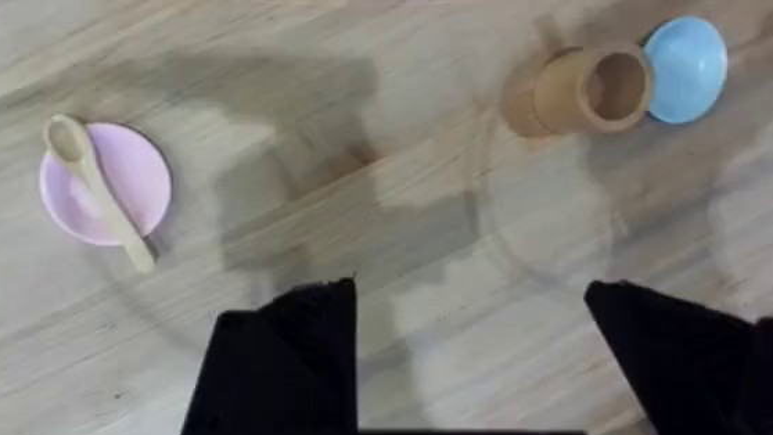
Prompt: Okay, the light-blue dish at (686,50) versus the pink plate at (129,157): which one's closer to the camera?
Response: The pink plate

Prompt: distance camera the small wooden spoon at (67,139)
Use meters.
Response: Approx. 0.318 m

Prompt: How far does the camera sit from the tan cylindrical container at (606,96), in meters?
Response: Approx. 0.375 m

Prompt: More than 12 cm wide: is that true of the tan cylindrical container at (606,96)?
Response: No

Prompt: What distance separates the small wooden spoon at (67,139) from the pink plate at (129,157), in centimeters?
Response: Approx. 3.7 cm

